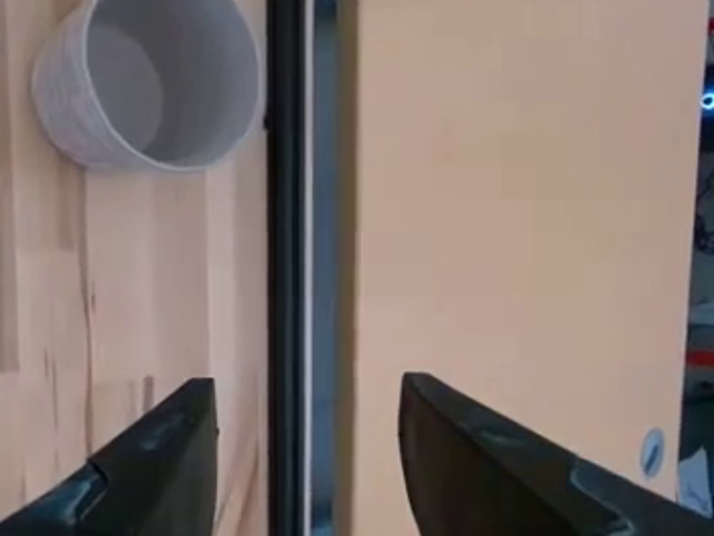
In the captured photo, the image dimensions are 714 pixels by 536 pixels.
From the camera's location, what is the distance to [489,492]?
0.255ft

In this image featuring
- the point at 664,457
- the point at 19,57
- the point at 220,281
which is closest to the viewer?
the point at 19,57

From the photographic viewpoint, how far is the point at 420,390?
0.100 m

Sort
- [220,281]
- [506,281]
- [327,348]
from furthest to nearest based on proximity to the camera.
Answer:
1. [506,281]
2. [327,348]
3. [220,281]

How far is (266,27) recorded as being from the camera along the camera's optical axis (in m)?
0.473

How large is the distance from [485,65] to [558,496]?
65.8cm

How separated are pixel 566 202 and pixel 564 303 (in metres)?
0.118

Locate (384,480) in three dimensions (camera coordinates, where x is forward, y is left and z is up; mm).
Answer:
(600, -23, -193)

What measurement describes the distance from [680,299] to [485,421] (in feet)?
3.573

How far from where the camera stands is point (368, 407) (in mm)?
579

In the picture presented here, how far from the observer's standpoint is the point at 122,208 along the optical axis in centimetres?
39.6

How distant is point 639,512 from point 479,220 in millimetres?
630

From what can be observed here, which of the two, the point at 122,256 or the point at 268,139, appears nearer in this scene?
the point at 122,256

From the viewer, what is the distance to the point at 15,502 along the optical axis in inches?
13.73

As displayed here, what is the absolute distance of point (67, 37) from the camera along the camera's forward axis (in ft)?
0.974

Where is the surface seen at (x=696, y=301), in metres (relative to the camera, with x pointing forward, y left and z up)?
(3.101, -1.430, -0.152)

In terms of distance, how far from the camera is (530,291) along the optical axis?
0.764 m

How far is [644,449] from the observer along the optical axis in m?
1.022

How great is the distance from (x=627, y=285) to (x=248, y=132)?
0.727 meters

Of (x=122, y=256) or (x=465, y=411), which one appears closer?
(x=465, y=411)

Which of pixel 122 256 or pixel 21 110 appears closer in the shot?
pixel 21 110

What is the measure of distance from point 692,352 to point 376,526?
8.922 ft

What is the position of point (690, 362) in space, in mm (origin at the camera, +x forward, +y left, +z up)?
(2923, -1334, -392)
